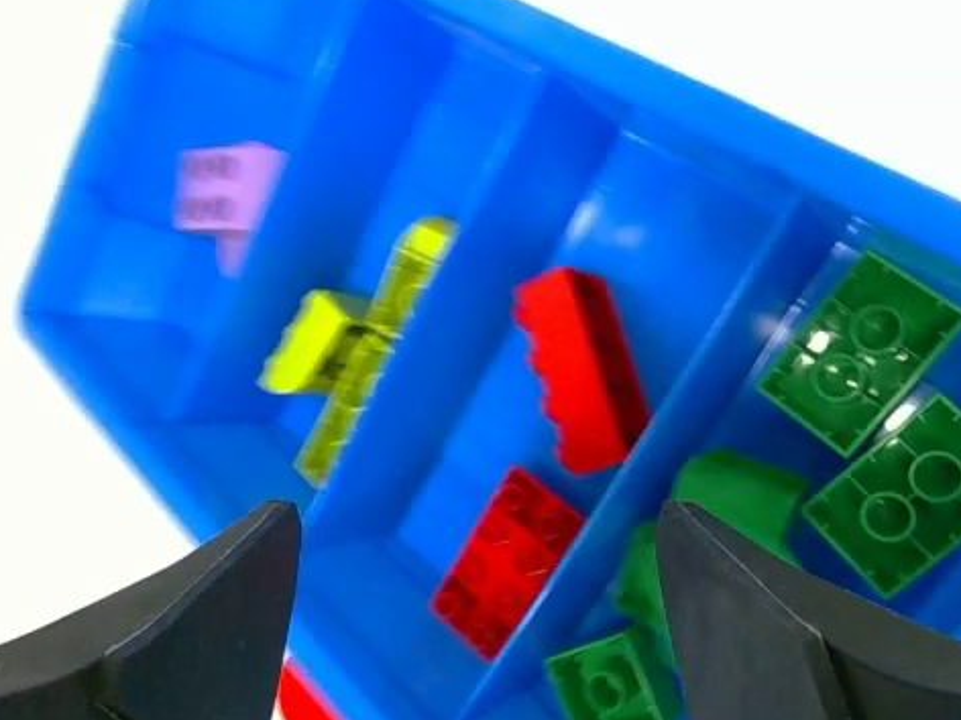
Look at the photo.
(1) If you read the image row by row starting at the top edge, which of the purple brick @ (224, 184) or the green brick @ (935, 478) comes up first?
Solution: the purple brick
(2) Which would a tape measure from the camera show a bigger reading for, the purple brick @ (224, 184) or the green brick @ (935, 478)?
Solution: the purple brick
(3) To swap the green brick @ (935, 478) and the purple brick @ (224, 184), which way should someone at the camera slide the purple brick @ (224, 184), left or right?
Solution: right
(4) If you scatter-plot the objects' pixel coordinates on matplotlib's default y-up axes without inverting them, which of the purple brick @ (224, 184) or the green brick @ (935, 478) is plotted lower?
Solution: the purple brick
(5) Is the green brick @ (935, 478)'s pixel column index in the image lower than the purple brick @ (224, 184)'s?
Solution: no
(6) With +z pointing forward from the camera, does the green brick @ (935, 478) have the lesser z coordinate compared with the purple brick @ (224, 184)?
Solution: yes
